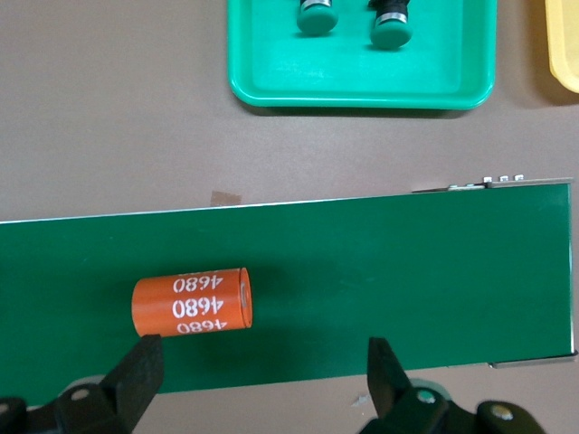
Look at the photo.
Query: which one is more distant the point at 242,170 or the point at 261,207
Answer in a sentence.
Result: Of the point at 242,170 and the point at 261,207, the one farther from the camera is the point at 242,170.
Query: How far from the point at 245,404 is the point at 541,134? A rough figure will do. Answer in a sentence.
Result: The segment joining the point at 541,134 and the point at 245,404 has a length of 418 millimetres.
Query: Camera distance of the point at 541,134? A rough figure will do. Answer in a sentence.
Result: The point at 541,134 lies at roughly 361 millimetres from the camera.
